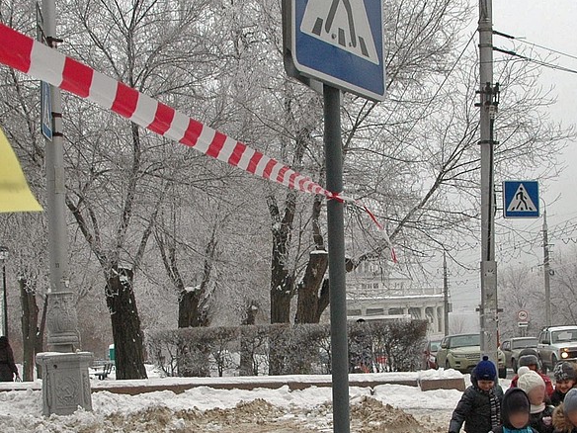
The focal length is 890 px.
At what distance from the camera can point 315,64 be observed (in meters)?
2.87

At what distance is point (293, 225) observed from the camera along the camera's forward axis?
23.0 m

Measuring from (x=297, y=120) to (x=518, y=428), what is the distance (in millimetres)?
15482

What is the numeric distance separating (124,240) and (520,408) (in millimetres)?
13945

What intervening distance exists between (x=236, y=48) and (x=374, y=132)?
401 cm

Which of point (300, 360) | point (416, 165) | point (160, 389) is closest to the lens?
point (160, 389)

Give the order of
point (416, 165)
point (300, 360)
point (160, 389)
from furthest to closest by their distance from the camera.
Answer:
point (416, 165) → point (300, 360) → point (160, 389)

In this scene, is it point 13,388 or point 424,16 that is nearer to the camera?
point 13,388

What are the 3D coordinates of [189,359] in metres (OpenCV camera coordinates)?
(-2.01, 2.90, 18.10)

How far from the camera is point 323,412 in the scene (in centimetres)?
1425

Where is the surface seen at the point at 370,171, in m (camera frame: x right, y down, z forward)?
(1.98, -1.07, 21.39)

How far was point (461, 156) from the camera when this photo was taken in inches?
867

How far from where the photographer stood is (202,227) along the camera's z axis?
2224cm

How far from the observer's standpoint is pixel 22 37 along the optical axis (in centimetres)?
251

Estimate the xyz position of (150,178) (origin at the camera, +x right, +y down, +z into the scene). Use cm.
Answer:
(-293, -80, 1925)

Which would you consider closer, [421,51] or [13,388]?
[13,388]

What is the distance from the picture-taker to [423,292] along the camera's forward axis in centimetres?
2857

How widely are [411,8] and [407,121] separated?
9.97ft

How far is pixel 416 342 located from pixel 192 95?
723 centimetres

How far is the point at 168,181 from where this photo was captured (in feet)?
62.7

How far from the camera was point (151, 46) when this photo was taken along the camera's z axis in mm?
19766

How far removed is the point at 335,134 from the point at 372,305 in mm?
50206
